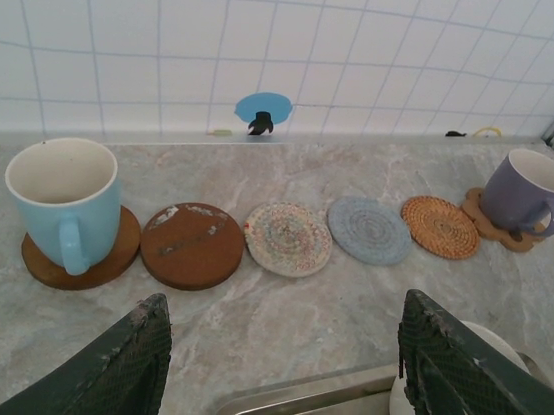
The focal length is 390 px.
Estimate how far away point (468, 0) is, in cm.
56.5
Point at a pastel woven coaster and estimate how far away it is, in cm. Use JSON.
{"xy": [288, 240], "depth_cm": 45.4}
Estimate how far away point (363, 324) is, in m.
0.401
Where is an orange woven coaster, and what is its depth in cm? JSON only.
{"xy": [442, 228], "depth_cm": 52.2}
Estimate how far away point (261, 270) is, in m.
0.424
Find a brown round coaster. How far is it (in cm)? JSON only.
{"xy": [193, 243], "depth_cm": 41.8}
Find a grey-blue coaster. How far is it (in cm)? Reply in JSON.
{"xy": [366, 228], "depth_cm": 49.3}
